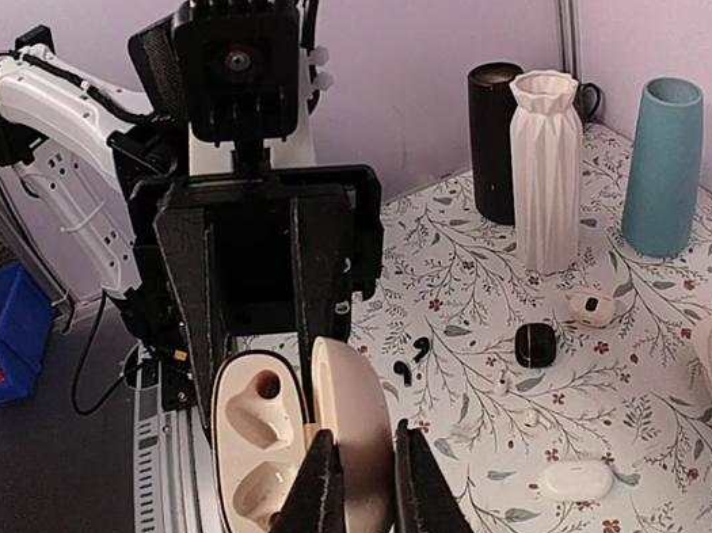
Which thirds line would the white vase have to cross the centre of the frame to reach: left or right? left
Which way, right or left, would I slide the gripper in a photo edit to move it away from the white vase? left
